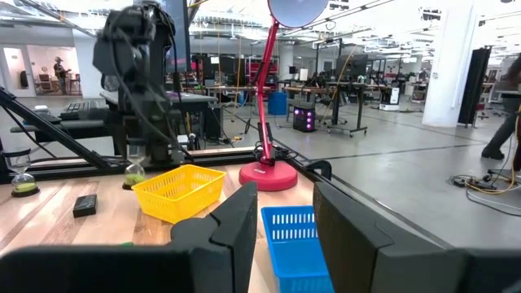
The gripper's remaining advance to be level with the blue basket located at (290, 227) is 25.3 centimeters.
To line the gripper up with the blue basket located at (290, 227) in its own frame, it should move 3.5 centimeters to the right and 20.8 centimeters down.
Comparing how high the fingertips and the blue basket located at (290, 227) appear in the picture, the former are higher.
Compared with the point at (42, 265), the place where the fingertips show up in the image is higher.
